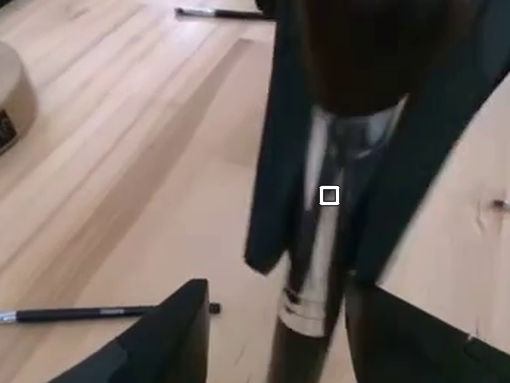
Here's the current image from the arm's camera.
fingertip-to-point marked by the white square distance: 0.039 metres
